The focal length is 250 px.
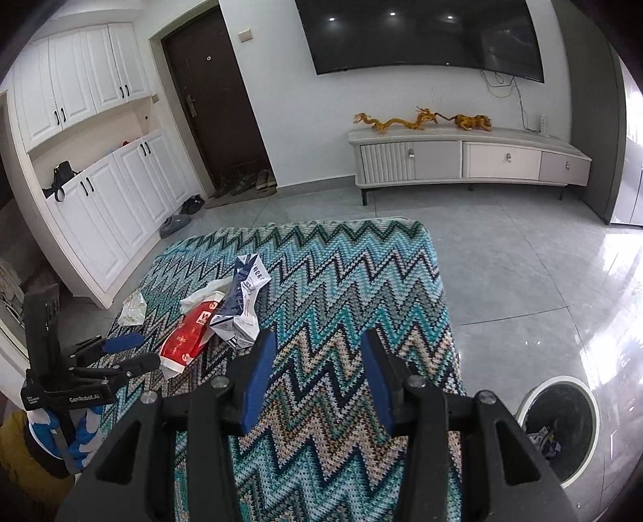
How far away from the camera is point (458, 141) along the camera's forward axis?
1.041 m

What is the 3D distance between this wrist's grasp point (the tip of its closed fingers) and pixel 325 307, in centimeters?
17.7

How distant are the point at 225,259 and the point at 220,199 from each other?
1.972 metres

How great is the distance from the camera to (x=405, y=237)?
0.368m

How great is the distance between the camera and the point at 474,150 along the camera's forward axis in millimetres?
1050

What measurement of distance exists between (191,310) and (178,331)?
54 mm

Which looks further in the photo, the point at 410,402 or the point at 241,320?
the point at 241,320

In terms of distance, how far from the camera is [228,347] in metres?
0.289

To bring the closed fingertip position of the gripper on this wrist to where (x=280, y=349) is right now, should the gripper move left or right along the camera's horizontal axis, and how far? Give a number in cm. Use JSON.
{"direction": "left", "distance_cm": 4.5}

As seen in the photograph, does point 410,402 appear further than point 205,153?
No

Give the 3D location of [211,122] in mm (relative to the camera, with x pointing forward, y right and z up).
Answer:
(1940, -1047, 1456)

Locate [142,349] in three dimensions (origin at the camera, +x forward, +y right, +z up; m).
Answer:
(0.314, -0.288, -0.129)

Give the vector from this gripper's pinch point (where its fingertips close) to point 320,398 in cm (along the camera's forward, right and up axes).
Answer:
(8.9, 0.1, -8.9)

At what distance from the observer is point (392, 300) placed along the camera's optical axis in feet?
0.943

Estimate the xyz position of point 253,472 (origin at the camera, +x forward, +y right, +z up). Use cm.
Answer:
(16.9, -6.1, -19.0)

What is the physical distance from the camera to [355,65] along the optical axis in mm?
1014

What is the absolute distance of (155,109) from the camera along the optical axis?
161.7cm

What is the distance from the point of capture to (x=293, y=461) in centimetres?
17.3

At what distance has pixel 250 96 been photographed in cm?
127.5

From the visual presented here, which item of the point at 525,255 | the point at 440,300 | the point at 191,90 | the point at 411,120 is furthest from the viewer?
the point at 191,90

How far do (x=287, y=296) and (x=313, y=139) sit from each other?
1.409 meters

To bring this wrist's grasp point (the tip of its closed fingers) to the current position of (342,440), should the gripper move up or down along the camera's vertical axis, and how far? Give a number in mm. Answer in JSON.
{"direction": "down", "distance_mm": 116}

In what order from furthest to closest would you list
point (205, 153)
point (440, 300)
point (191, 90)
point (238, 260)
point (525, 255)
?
point (205, 153) > point (191, 90) > point (525, 255) > point (238, 260) > point (440, 300)

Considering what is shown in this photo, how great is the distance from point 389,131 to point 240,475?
58.09 inches

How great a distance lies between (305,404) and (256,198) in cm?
191.0

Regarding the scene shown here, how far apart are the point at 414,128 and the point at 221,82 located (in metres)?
1.784

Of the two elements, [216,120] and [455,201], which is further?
[216,120]
